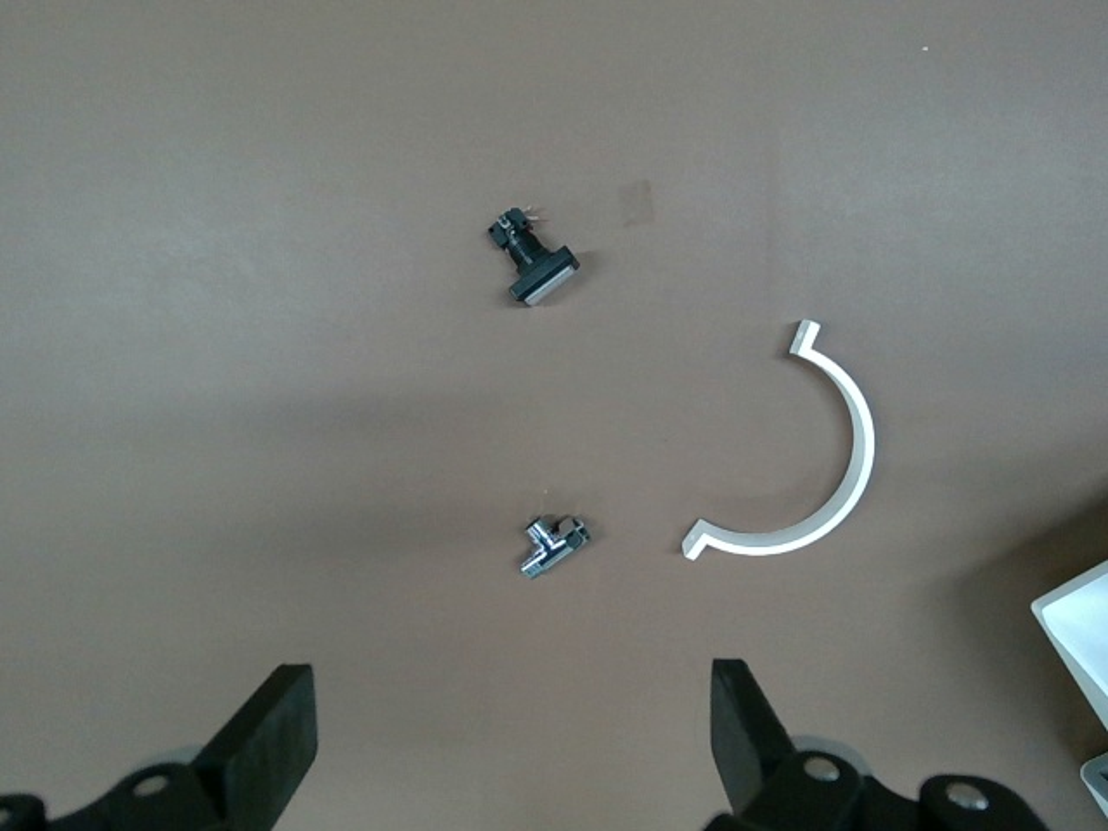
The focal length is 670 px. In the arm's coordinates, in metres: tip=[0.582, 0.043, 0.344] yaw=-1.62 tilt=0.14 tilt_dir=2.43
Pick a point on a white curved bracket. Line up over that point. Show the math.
White curved bracket: pixel (705, 535)
Spot straight below the gripper: (585, 414)
Error right in the image ≈ 0.090 m
Error up in the image ≈ -0.090 m
Image right, in the arm's axes = (cos(yaw), sin(yaw)) = (cos(-1.62), sin(-1.62)) = (-0.049, -0.999)
Image up, in the arm's axes = (-sin(yaw), cos(yaw)) = (0.999, -0.049)
Move = error right · image right + error up · image up = 0.090 · (-0.049, -0.999) + (-0.090) · (0.999, -0.049) = (-0.094, -0.085) m
Goal = tip + move = (0.582, 0.043) + (-0.094, -0.085) = (0.488, -0.042) m
Length of the move = √((-0.094)² + (-0.085)²) = 0.127 m
Lined up before the move (within 0.02 m)? 0.127 ≥ 0.02, so no
